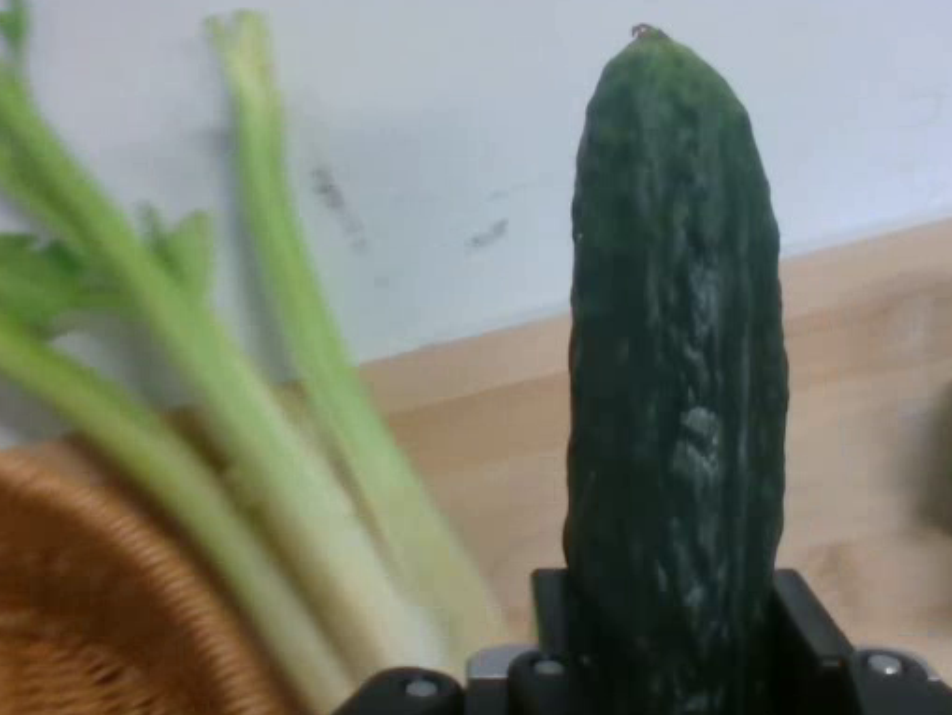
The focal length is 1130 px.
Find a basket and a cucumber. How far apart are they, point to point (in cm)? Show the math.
Basket: pixel (81, 708), depth ≈ 35.6 cm
Cucumber: pixel (676, 463), depth ≈ 14.9 cm
Difference across the image ≈ 17.2 cm
Depth difference = 35.6 − 14.9 = 20.7 cm
Total distance = √(difference across the image² + depth difference²) = √(17.2² + 20.7²) = 26.9 cm
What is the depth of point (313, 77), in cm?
41.3
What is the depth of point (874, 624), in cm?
32.8
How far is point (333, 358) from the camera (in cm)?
36.2
